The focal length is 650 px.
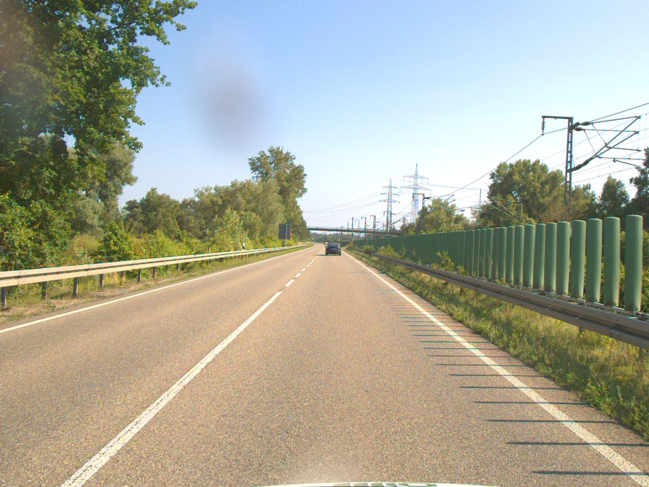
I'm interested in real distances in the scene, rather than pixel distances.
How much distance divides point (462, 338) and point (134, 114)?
518 inches

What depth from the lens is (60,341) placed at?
9.87 m

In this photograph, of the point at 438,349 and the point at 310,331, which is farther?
the point at 310,331

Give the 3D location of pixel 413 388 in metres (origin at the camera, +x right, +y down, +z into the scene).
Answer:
(0.92, 1.44, 6.76)

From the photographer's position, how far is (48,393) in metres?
6.59

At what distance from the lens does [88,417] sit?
560 centimetres

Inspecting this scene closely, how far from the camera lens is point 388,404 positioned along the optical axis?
6.10m

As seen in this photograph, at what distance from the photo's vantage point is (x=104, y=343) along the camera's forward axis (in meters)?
9.55

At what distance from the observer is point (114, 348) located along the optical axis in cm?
916

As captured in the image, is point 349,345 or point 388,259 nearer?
point 349,345

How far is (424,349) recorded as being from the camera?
371 inches

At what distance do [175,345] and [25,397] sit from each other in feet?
10.3

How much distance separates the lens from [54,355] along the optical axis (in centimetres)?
845

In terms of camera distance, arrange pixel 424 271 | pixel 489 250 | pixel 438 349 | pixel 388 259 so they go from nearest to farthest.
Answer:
1. pixel 438 349
2. pixel 489 250
3. pixel 424 271
4. pixel 388 259

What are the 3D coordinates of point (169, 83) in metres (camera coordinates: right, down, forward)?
(-4.49, -4.42, 19.13)

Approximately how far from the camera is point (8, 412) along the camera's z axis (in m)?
5.80

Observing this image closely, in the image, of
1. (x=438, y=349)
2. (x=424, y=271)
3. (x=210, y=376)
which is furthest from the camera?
(x=424, y=271)

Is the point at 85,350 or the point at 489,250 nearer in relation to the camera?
the point at 85,350

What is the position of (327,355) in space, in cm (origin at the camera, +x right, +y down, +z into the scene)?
(5, 143, 880)

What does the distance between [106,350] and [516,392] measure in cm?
554

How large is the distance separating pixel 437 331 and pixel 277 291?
30.3ft

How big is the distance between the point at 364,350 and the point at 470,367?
1654 mm

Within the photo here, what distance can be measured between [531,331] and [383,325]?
2.77m
